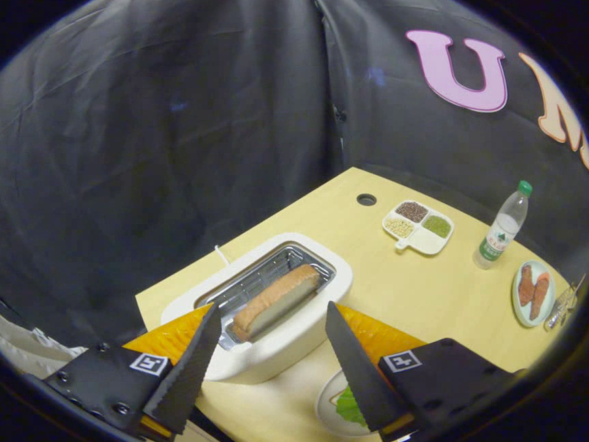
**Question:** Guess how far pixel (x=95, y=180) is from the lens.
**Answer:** around 40.3 centimeters

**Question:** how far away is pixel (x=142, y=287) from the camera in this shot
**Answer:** around 64.5 centimeters

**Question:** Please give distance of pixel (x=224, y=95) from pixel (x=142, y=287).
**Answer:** around 79.4 centimeters

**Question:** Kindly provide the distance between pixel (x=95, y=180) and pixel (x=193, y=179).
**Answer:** around 29.9 centimeters

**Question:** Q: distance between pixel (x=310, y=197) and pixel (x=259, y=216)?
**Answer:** around 27.3 centimeters

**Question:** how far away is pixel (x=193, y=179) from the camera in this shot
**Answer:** around 60.7 centimeters

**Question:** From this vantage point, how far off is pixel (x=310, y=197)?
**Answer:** around 62.8 centimeters

